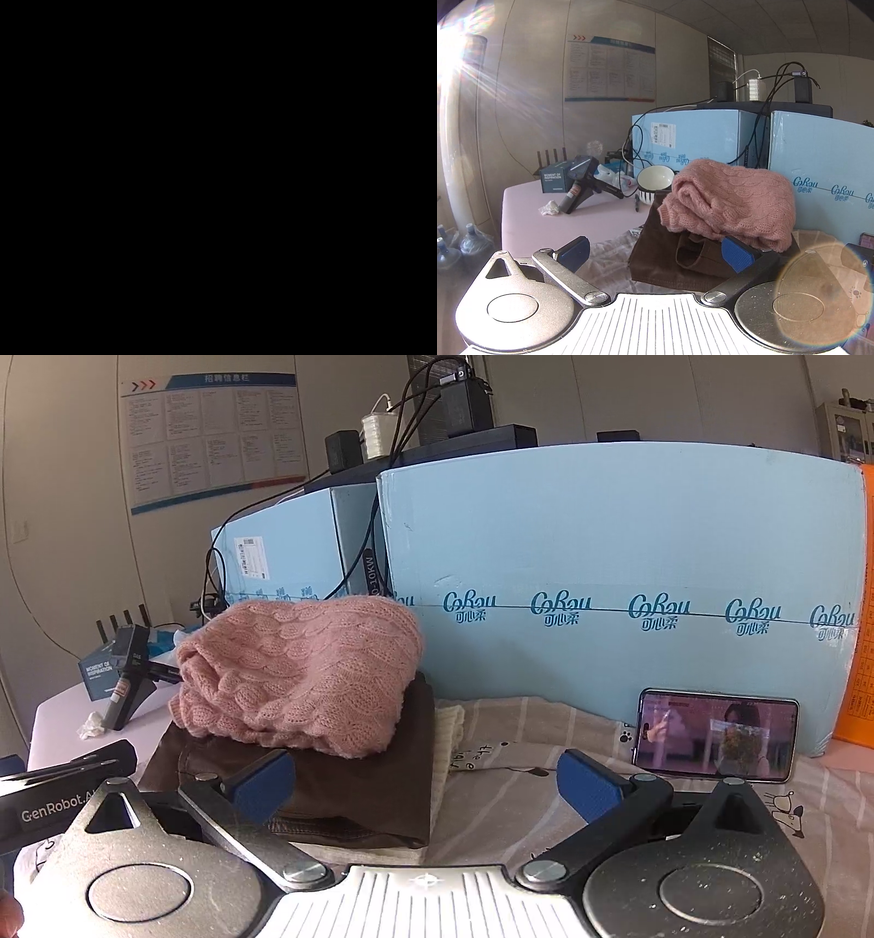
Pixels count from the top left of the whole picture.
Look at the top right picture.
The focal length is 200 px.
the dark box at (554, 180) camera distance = 73.2 cm
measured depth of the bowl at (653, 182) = 60.9 cm
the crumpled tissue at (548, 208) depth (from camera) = 56.6 cm
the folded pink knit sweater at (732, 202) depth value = 29.0 cm
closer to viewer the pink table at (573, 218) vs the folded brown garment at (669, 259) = The folded brown garment
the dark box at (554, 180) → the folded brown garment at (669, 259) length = 63.8 cm
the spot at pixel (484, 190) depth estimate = 123.7 cm
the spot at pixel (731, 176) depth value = 33.2 cm
